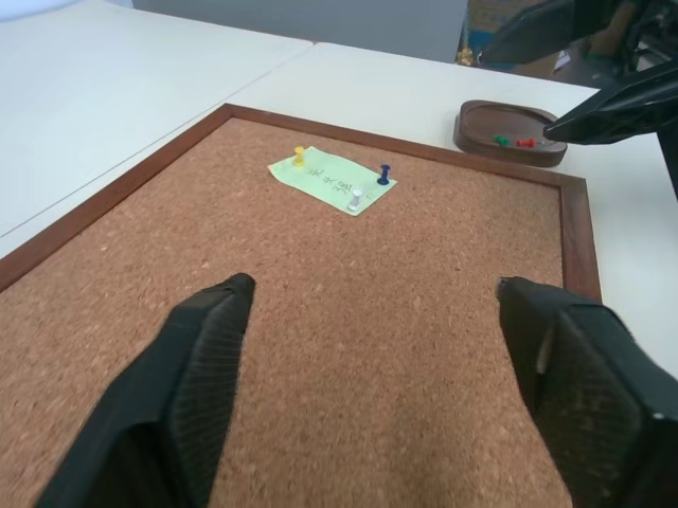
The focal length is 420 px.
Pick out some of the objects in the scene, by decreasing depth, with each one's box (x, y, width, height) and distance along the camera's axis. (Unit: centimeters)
brown tray: [454, 101, 113, 66], 36.3 cm
green paper note: [268, 147, 128, 69], 28.1 cm
white push pin: [347, 188, 15, 24], 25.5 cm
framed cork board: [0, 105, 601, 402], 17.4 cm

